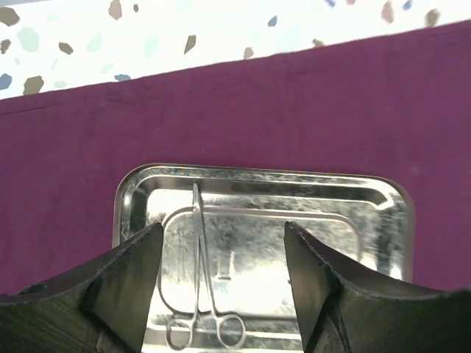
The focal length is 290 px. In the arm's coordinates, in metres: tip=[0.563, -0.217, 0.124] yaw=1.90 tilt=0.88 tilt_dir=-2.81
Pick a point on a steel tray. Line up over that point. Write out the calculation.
Steel tray: pixel (383, 193)
Spot straight below the gripper: (230, 211)
Offset right in the image ≈ 0.130 m
Offset up in the image ≈ 0.016 m
Image right, in the arm's axes = (cos(yaw), sin(yaw)) = (cos(1.90), sin(1.90)) = (-0.323, 0.946)
Image up, in the arm's axes = (-sin(yaw), cos(yaw)) = (-0.946, -0.323)
Move = offset right × image right + offset up × image up = 0.130 × (-0.323, 0.946) + 0.016 × (-0.946, -0.323) = (-0.057, 0.118) m
New position = tip + move = (0.563, -0.217) + (-0.057, 0.118) = (0.506, -0.099) m
Distance to move = √((-0.057)² + 0.118²) = 0.131 m
Lined up before the move (within 0.02 m)? 0.131 ≥ 0.02, so no
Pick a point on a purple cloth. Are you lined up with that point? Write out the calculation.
Purple cloth: pixel (309, 110)
Spot straight below the gripper: (230, 211)
Offset right in the image ≈ 0.068 m
Offset up in the image ≈ 0.086 m
Image right, in the arm's axes = (cos(yaw), sin(yaw)) = (cos(1.90), sin(1.90)) = (-0.323, 0.946)
Image up, in the arm's axes = (-sin(yaw), cos(yaw)) = (-0.946, -0.323)
Move = offset right × image right + offset up × image up = 0.068 × (-0.323, 0.946) + 0.086 × (-0.946, -0.323) = (-0.103, 0.037) m
New position = tip + move = (0.563, -0.217) + (-0.103, 0.037) = (0.460, -0.180) m
Distance to move = √((-0.103)² + 0.037²) = 0.109 m
Lined up (within 0.02 m)? 0.109 ≥ 0.02, so no
